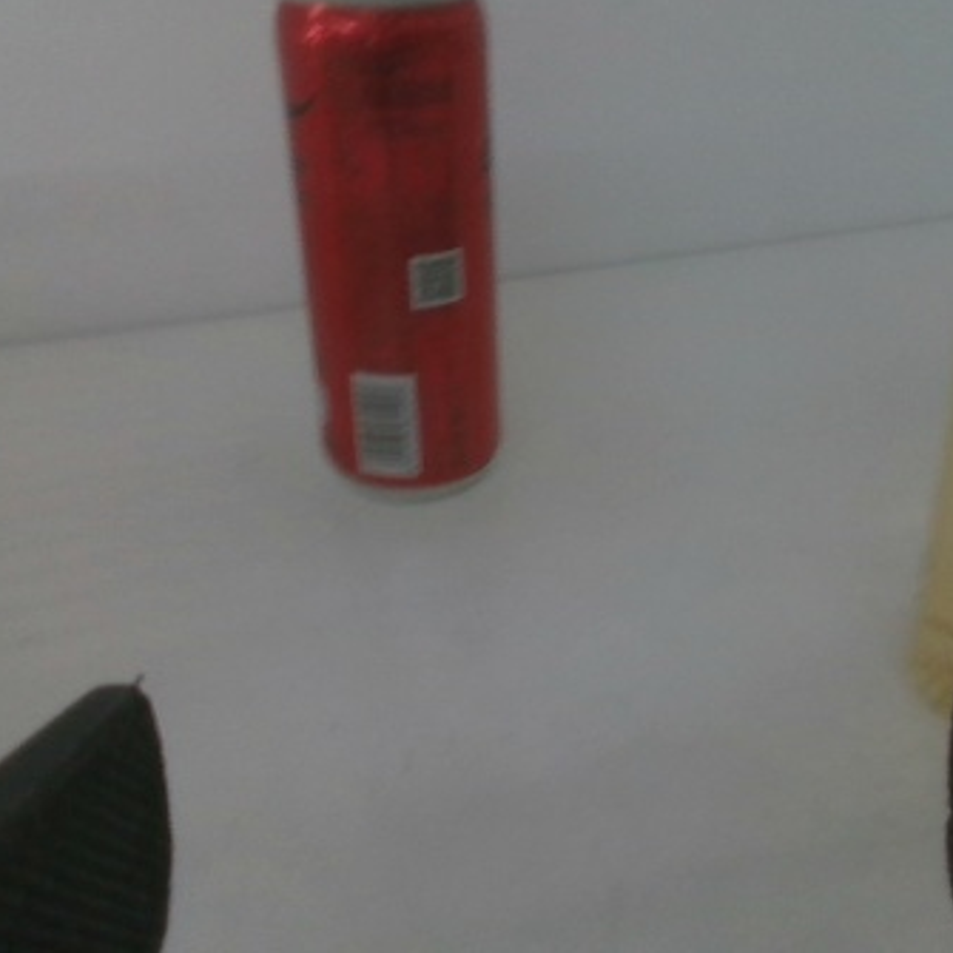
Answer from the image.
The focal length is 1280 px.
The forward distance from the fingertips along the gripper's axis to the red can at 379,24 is 8.6in.
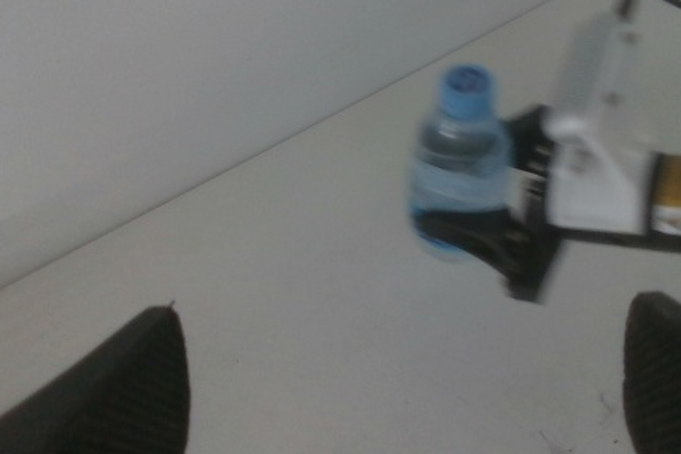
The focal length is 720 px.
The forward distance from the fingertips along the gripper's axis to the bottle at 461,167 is 11.2in.
